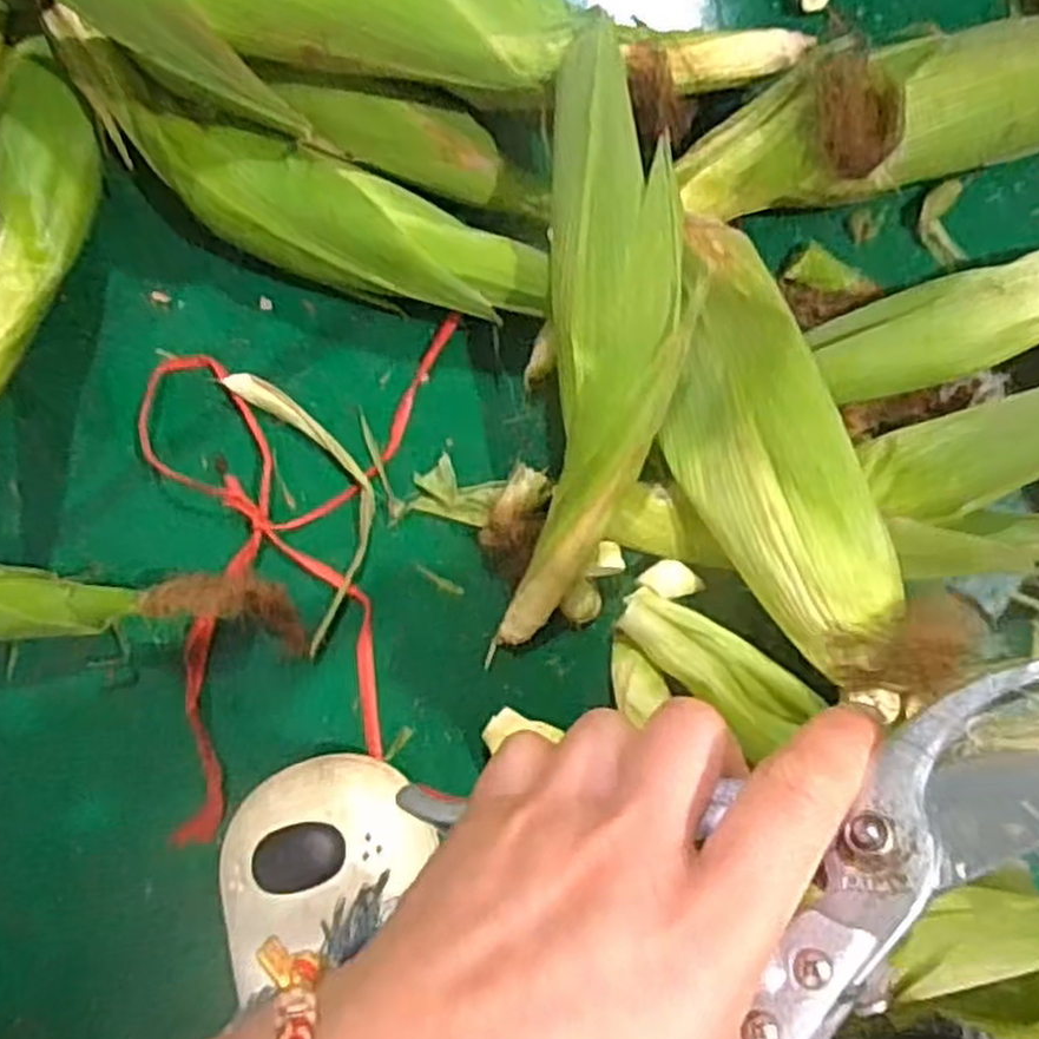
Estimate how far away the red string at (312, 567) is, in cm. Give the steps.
Edge pixels: (165, 356), (211, 841)
Actual size ≈ 27.4 cm
Size in pixels = √((211 − 165)² + (841 − 356)²) = 487 px
Focal length ≈ 920 px
Distance from the camera = focal length × actual size ÷ size in pixels = 920 × 27.4 ÷ 487 = 51.8 cm
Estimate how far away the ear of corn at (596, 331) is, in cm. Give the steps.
Edge pixels: (596, 18), (526, 644)
Actual size ≈ 31.1 cm
Size in pixels = √((596 − 526)² + (644 − 18)²) = 630 px
Distance from the camera = focal length × actual size ÷ size in pixels = 920 × 31.1 ÷ 630 = 45.4 cm
